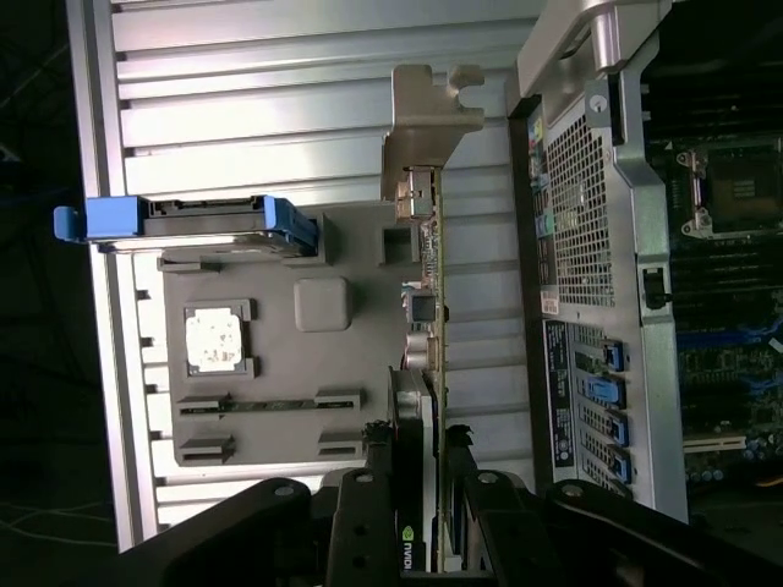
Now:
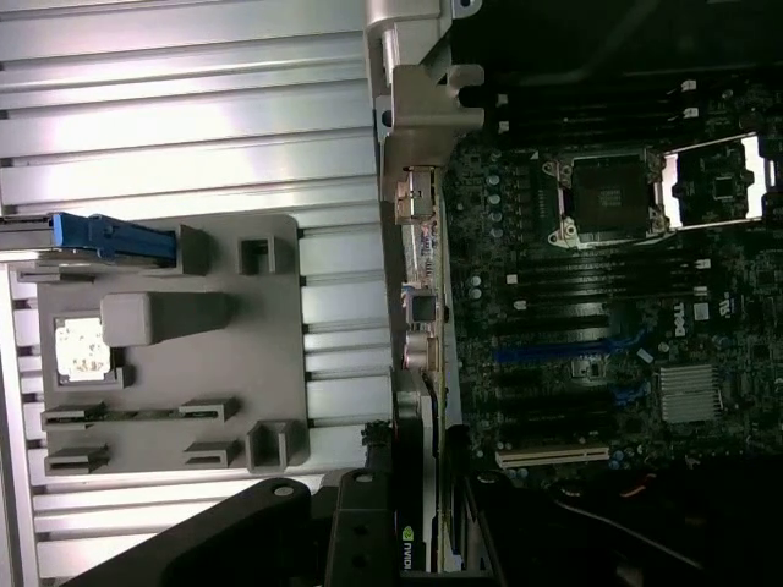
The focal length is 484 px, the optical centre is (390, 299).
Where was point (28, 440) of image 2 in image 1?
[151, 432]
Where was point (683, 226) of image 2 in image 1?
out of view
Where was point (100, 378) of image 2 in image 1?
[231, 369]
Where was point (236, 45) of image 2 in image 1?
[364, 35]
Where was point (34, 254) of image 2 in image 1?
[230, 238]
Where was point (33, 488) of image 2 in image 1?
[155, 479]
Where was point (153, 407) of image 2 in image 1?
[280, 398]
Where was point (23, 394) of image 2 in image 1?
[146, 385]
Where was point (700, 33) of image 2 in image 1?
out of view
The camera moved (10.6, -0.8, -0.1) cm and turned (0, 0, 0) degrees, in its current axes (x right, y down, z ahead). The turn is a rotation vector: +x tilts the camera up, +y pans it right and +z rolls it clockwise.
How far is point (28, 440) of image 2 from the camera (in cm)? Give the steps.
Match in image 1: (151, 432)
Lens distortion: small
Without the rotation = (151, 432) rotated by (0, 0, 0) degrees = (151, 432)
Disparity in x = 151 - 28 = 123 px
Pixels from centre = 151 - 390 = -239 px
Depth = (focal length * move right - pixels from centre * move ahead) / disparity = (484 * 10.6 - (-239) * (-0.1)) / 123 = (5130.4 - 23.9) / 123 = 5106.5 / 123 = 41.5 cm
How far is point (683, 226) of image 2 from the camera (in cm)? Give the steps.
Match in image 1: out of view, so can't triangulate
Depth: about 36.2 cm
